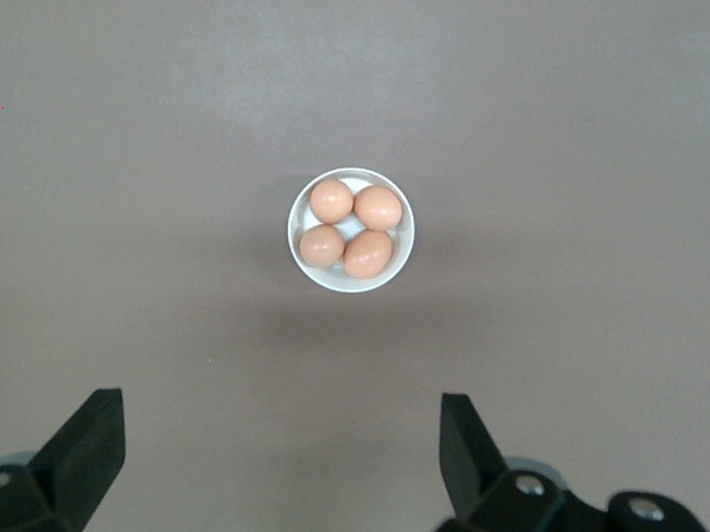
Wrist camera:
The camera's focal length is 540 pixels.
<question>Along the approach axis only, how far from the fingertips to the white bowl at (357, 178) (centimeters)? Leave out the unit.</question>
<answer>38.0</answer>
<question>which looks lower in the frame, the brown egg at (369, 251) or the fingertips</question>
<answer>the fingertips</answer>
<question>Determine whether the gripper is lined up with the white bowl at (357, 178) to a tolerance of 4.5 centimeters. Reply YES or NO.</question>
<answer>NO</answer>
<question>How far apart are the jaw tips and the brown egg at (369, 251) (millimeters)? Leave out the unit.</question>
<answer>351</answer>
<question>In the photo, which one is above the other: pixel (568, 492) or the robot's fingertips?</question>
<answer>the robot's fingertips</answer>
